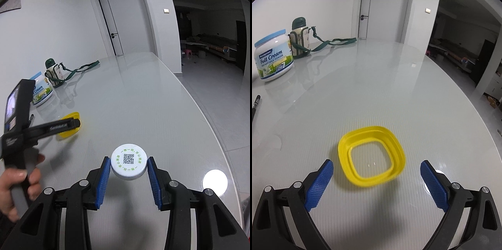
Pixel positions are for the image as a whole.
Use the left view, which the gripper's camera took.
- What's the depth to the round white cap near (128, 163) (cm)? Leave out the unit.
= 11.5
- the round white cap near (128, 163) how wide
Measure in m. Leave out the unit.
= 0.036
